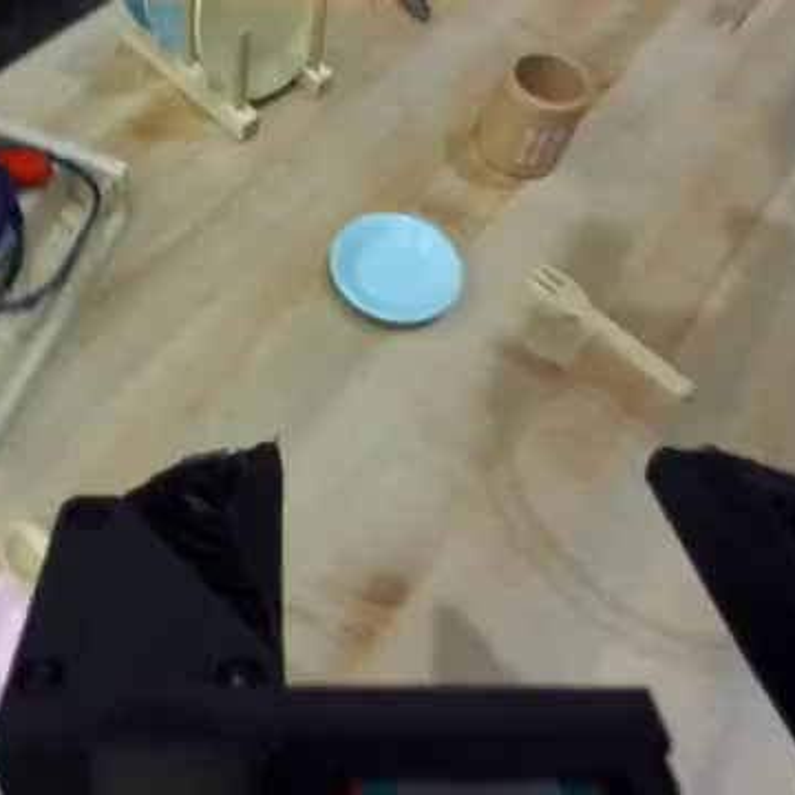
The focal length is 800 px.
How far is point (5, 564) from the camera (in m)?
0.37
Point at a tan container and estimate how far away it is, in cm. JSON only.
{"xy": [533, 115], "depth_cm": 49.4}
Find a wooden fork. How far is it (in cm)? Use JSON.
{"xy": [623, 343], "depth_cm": 47.9}
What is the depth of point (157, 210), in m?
0.49
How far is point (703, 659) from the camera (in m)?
0.39
